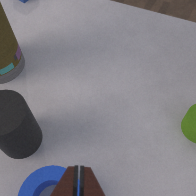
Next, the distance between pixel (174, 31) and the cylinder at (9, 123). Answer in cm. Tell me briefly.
Just about 23.9 cm.
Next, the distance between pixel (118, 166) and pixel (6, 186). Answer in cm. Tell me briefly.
Just about 10.8 cm.
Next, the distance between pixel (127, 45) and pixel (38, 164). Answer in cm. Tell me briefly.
Just about 17.9 cm.
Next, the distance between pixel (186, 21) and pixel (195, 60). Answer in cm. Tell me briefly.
Just about 6.7 cm.
